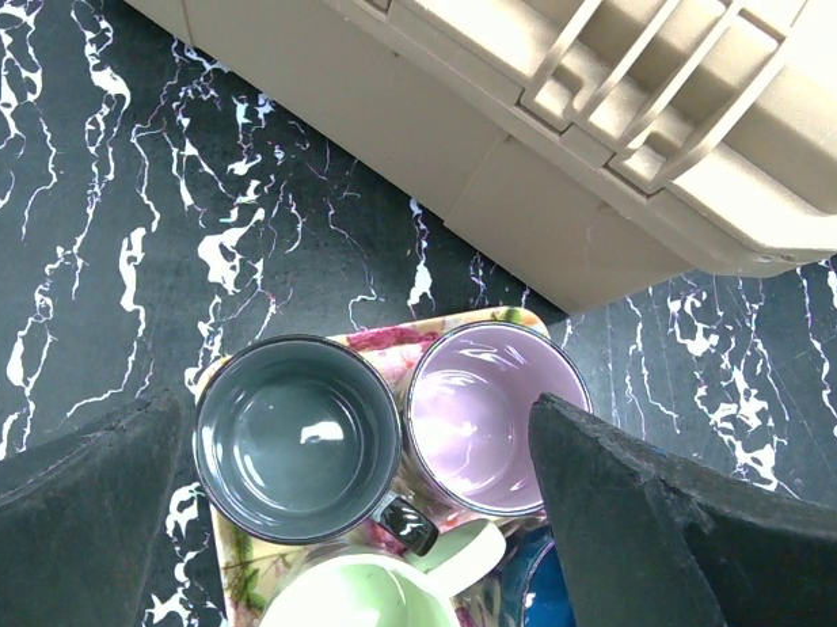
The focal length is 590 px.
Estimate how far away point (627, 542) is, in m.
0.099
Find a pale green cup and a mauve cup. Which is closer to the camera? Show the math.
Pale green cup: at (358, 600), depth: about 26.7 cm
Mauve cup: at (490, 365), depth: about 30.3 cm
Compare the depths: 26.7 < 30.3
Answer: pale green cup
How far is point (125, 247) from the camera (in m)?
0.354
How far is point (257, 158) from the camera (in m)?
0.378
